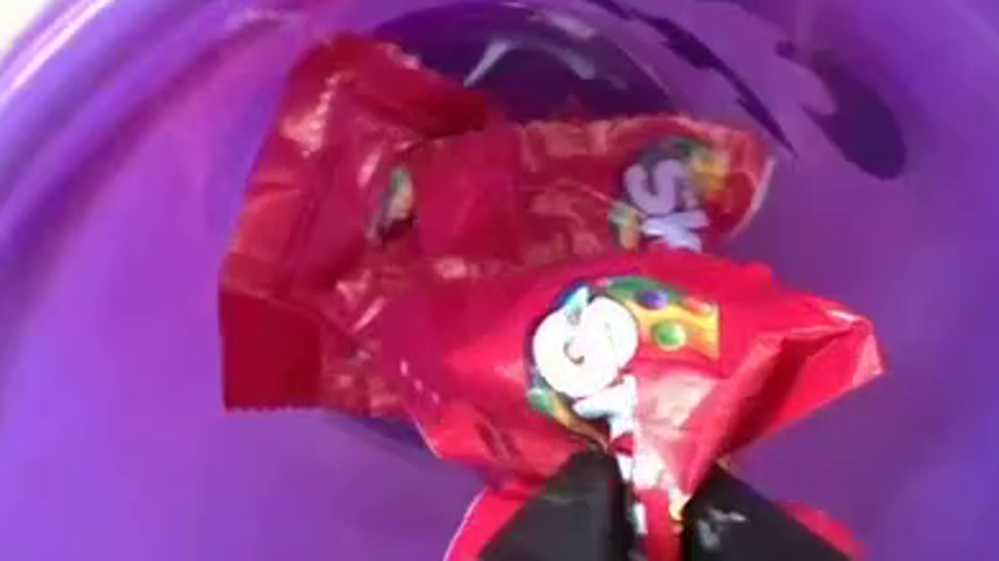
the 3d offset from hand to the shiny red candy at (631, 372) in hand frame
(in mm) Return JSON. Use signs: + is right and down and forward.
Answer: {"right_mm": -3, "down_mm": -21, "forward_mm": -9}
fingertips—the purple bucket at (55, 500) distance (mm)? Return JSON.
Answer: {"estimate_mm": 70}
